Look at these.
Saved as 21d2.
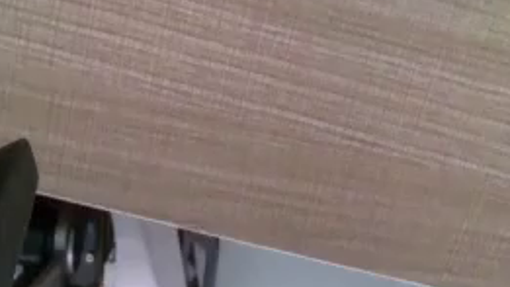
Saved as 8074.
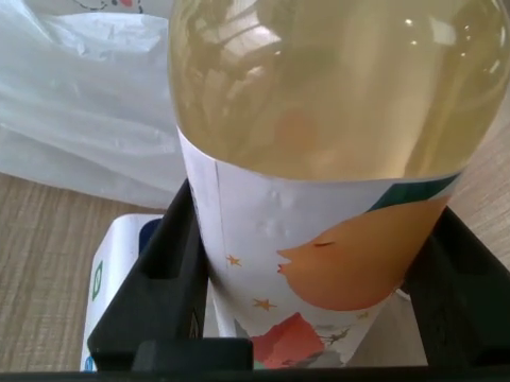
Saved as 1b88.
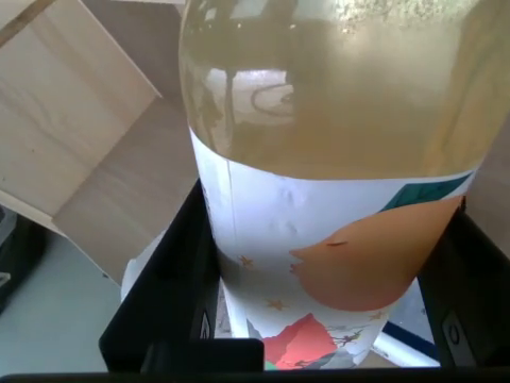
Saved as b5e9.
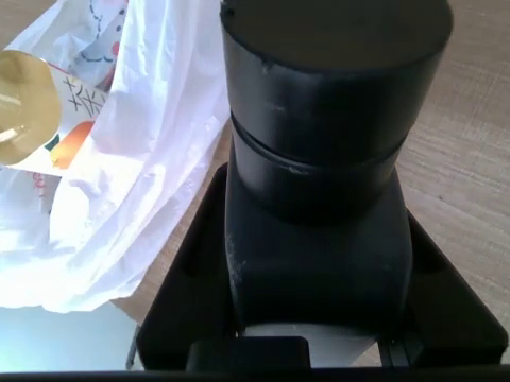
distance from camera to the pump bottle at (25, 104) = 7.5 in
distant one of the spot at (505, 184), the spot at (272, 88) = The spot at (505, 184)
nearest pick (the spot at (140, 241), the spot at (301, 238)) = The spot at (301, 238)
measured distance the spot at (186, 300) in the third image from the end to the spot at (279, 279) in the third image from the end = 0.9 in
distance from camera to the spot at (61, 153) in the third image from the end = 8.1 in
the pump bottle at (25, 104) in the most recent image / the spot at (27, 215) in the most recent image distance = 6.2 in
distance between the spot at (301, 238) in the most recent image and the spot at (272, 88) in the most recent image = 1.3 in
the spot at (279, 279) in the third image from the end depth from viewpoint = 3.3 in
